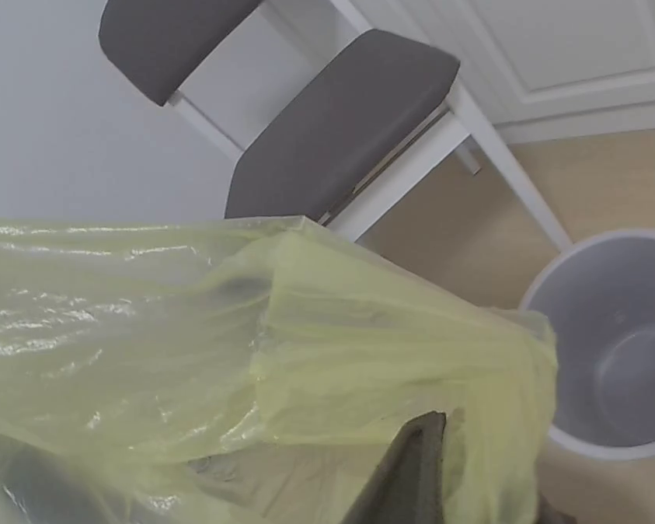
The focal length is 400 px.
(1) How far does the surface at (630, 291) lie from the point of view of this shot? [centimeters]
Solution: roughly 39.5 centimeters
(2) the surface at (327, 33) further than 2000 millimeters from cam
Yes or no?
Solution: no
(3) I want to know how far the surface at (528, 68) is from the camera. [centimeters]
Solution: roughly 61.1 centimeters
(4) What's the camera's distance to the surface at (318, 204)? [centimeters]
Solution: roughly 43.2 centimeters
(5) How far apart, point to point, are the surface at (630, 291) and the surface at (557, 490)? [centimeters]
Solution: roughly 30.4 centimeters
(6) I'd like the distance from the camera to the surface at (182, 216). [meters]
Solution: roughly 1.028 meters
